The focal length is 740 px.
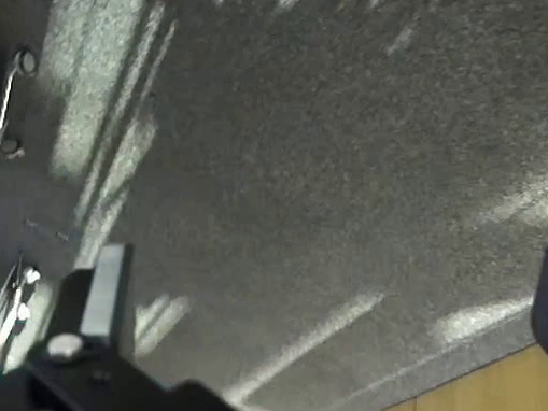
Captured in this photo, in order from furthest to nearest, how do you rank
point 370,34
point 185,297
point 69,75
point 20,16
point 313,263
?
point 185,297
point 313,263
point 69,75
point 20,16
point 370,34

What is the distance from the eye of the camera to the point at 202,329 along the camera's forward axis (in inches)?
146.16

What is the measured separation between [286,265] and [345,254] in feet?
0.913

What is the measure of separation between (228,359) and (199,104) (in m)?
2.025

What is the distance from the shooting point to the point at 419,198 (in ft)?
8.020

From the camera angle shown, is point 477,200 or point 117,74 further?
point 477,200

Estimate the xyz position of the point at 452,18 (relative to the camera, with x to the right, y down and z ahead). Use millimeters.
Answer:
(425, -453, 1830)

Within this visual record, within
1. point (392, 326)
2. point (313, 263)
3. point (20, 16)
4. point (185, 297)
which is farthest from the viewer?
point (185, 297)

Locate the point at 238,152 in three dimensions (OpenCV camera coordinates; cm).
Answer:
(-12.1, -17.7, 243.3)

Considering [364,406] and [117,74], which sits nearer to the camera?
[117,74]

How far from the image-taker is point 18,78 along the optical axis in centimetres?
235.6

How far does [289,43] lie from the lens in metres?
1.997

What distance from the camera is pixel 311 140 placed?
2315 millimetres

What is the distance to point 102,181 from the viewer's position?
2764 mm

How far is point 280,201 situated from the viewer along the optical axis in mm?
2623

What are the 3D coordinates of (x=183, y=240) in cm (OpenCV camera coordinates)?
(-37.4, 14.3, 300.2)

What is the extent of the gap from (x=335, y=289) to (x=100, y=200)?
1.020 m

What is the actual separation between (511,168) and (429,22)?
0.601 metres

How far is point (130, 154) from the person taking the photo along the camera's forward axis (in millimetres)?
2577

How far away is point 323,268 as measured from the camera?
115.75 inches

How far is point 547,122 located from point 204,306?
1.894m

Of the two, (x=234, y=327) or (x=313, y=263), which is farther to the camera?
(x=234, y=327)

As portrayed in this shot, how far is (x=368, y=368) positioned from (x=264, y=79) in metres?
1.943
